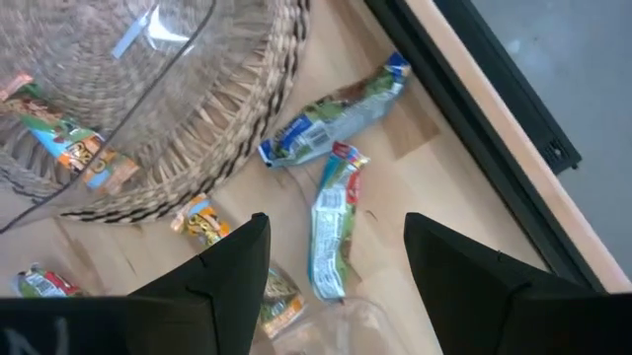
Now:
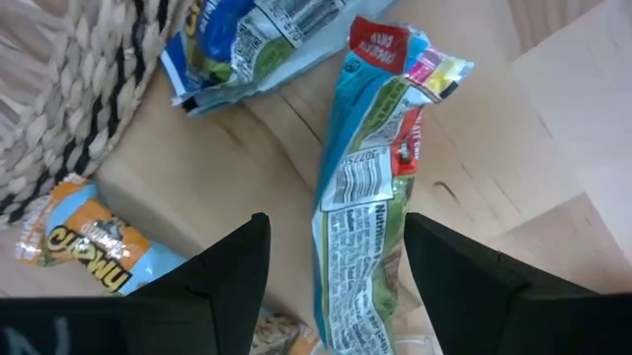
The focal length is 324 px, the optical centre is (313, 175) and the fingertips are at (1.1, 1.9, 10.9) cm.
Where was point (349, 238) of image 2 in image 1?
[326, 226]
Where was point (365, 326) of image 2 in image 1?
[330, 275]
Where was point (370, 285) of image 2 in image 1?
[334, 256]
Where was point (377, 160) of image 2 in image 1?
[339, 193]
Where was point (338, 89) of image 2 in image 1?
[326, 164]
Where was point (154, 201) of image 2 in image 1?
[235, 211]
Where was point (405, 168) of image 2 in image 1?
[351, 200]
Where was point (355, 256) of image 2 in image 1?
[328, 235]
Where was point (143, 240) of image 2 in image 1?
[227, 228]
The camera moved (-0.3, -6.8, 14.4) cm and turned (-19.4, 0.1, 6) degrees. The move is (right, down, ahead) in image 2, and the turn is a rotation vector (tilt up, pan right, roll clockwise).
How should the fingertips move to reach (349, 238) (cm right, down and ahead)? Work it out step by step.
In image 1: (326, 226)
Lens distortion: small
Corrected for the turn = (326, 226) rotated by (19.4, -0.1, -6) degrees = (325, 114)
Shift in y = 114 - 238 = -124 px
Pixels from centre = 114 - 175 = -61 px
Depth = (focal length * move down - pixels from centre * move ahead) / shift = (324 * (-6.8) - (-61) * 14.4) / (-124) = (-2203.2 - (-878.4)) / (-124) = -1324.8 / (-124) = 10.7 cm
Right of the camera = (x - centre x) * depth / focal length = (349 - 313) * 10.7 / 324 = 1.2 cm
Down from the camera = (y - centre y) * depth / focal length = (238 - 175) * 10.7 / 324 = 2.1 cm
From the fingertips = (right, down, depth) - fingertips = (1.2, 2.1, 10.7) - (1.1, 1.9, 10.9) = (0.1, 0.2, -0.2) cm
Between the fingers? yes
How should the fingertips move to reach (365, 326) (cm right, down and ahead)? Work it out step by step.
In image 1: (330, 275)
Lens distortion: small
Corrected for the turn = (330, 275) rotated by (19.4, -0.1, -6) degrees = (333, 160)
Shift in y = 160 - 326 = -166 px
Pixels from centre = 160 - 175 = -15 px
Depth = (focal length * move down - pixels from centre * move ahead) / shift = (324 * (-6.8) - (-15) * 14.4) / (-166) = (-2203.2 - (-216)) / (-166) = -1987.2 / (-166) = 12.0 cm
Right of the camera = (x - centre x) * depth / focal length = (365 - 313) * 12.0 / 324 = 1.9 cm
Down from the camera = (y - centre y) * depth / focal length = (326 - 175) * 12.0 / 324 = 5.6 cm
From the fingertips = (right, down, depth) - fingertips = (1.9, 5.6, 12.0) - (1.1, 1.9, 10.9) = (0.8, 3.7, 1.1) cm
Between the fingers? no
